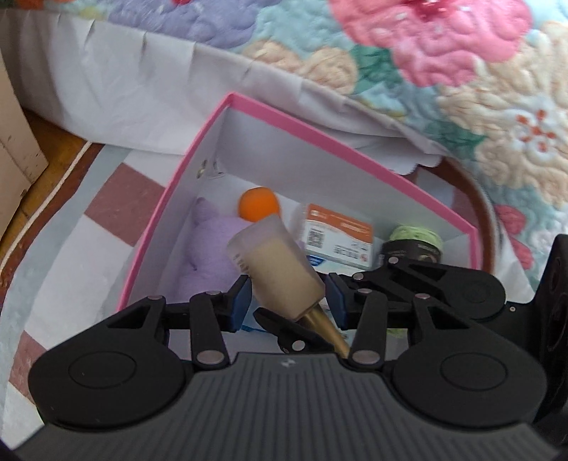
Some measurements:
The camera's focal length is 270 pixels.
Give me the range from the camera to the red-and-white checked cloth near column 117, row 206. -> 21.8 centimetres
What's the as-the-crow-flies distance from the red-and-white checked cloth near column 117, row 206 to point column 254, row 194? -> 13.5 centimetres
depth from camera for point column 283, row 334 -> 13.9 centimetres
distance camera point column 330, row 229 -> 25.7 centimetres
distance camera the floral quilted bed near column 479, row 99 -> 15.2 centimetres
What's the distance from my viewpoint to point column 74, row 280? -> 17.7 centimetres
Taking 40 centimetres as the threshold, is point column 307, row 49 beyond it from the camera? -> no
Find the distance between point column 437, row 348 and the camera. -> 5.9 centimetres
